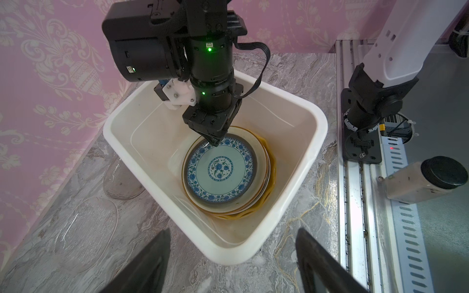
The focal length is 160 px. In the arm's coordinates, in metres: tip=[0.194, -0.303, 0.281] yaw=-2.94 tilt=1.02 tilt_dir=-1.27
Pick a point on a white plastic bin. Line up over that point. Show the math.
White plastic bin: at (226, 254)
Where the gripper would land: (247, 242)
Offset right in the image ≈ -0.022 m
Offset up in the image ≈ -0.010 m
Image right, in the arm's axes = (cos(yaw), sin(yaw)) = (cos(-2.94), sin(-2.94)) = (-0.980, -0.200)
Image up, in the arm's axes = (-sin(yaw), cos(yaw)) = (0.200, -0.980)
Move = offset right · image right + offset up · image up = -0.022 · (-0.980, -0.200) + (-0.010) · (0.200, -0.980) = (0.020, 0.014) m
Target = tip + move = (0.194, -0.303) + (0.020, 0.014) = (0.214, -0.289) m
Distance to move = √(0.020² + 0.014²) = 0.024 m
Already lined up (within 0.02 m)? 0.024 ≥ 0.02, so no
